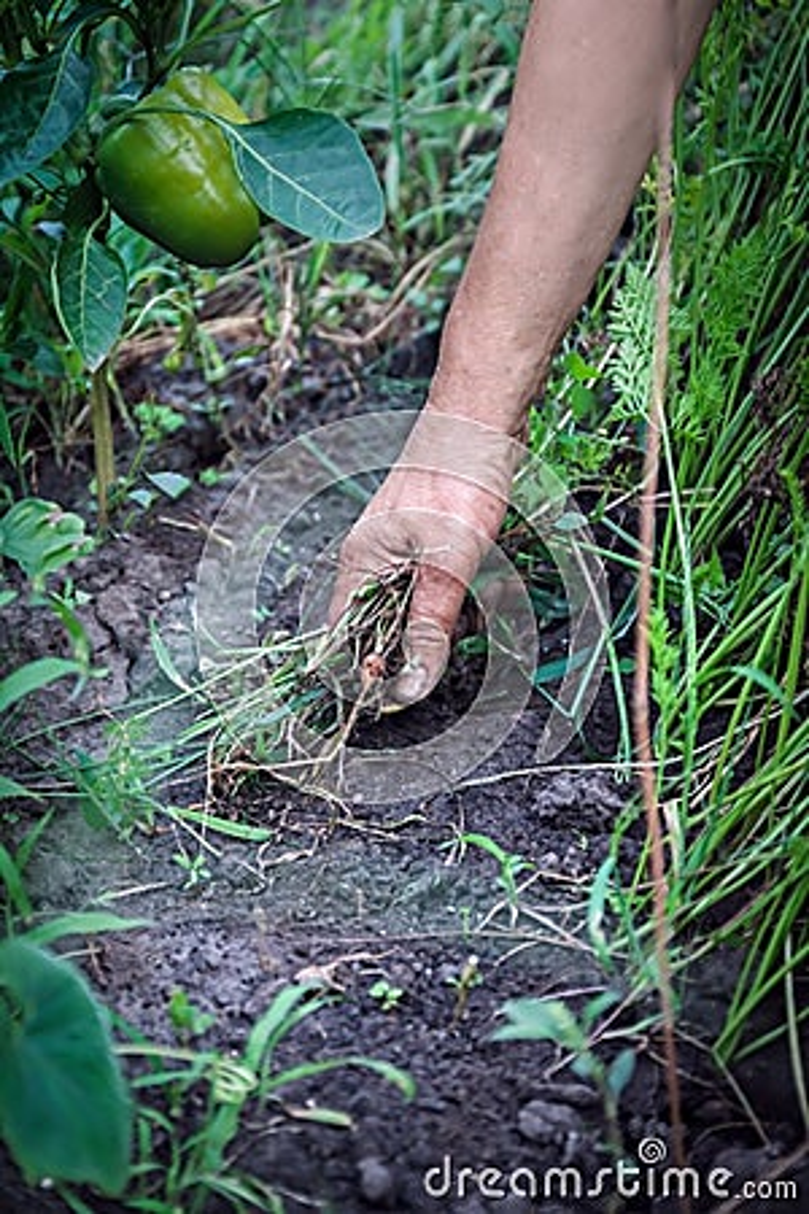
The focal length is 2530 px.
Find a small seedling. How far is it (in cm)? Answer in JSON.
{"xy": [575, 1045], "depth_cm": 106.4}
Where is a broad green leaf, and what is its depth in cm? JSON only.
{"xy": [308, 174], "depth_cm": 127.4}
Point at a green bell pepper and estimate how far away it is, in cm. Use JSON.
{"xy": [179, 171], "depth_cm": 128.1}
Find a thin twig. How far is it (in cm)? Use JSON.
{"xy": [643, 635], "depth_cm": 110.4}
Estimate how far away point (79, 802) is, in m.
1.272
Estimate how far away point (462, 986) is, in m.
1.158
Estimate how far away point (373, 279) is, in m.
1.724
